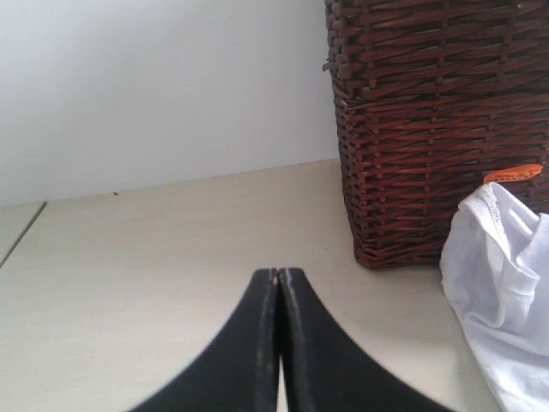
What distance is point (105, 113) from the camera at? I need it in inches. Answer in a sentence. Answer: It's about 25.4 inches away.
depth from camera for point (488, 307)
I need it in inches. Tell me briefly. Answer: 16.0 inches, roughly.
Can you tell how far point (441, 364) is from the camera? I need it in inches. Tell me briefly. Answer: 14.6 inches from the camera.
Figure out whether point (67, 318) or point (214, 354) is nearer the camera. Answer in a sentence. Answer: The nearer one is point (214, 354).
Can you tell how far point (86, 79) is from the camera? I need it in inches. Answer in a sentence. Answer: I'd say 24.2 inches.
What's the z-distance of point (409, 158) from the camera? I need it in inches. Tell me briefly. Answer: Depth: 15.3 inches.
how far is point (67, 318) from point (441, 364) in real life
I need it in inches. Tell me briefly. Answer: Roughly 15.5 inches.
